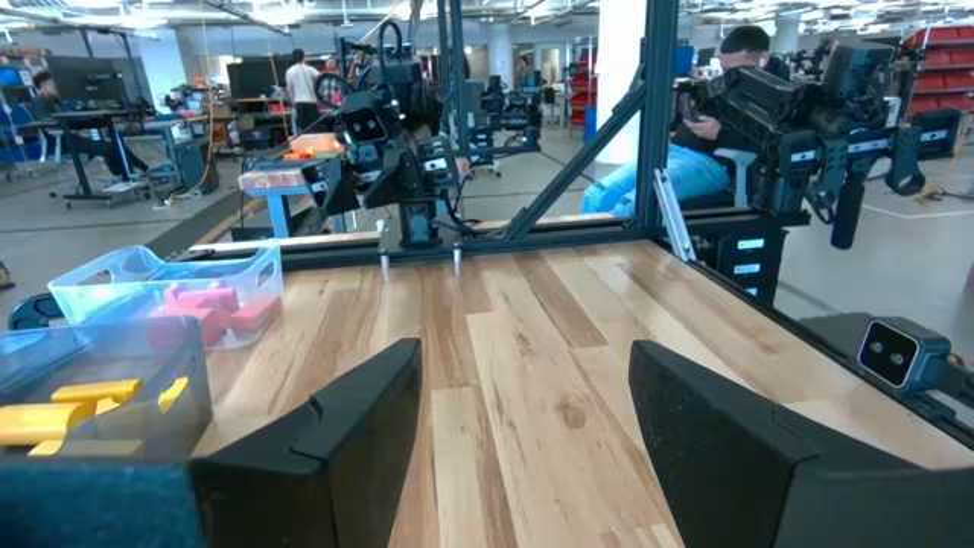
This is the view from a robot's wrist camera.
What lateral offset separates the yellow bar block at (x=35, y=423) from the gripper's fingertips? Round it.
35 cm left, roughly.
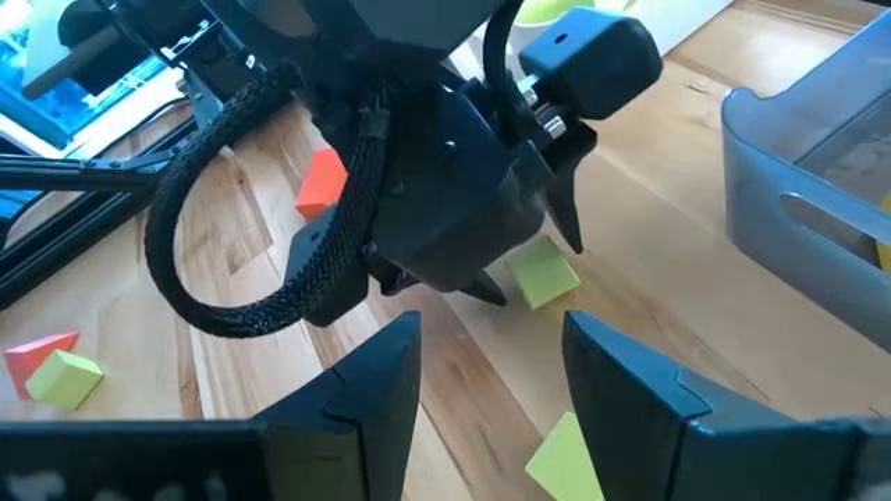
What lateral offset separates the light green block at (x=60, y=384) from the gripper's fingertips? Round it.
31 cm left, roughly.
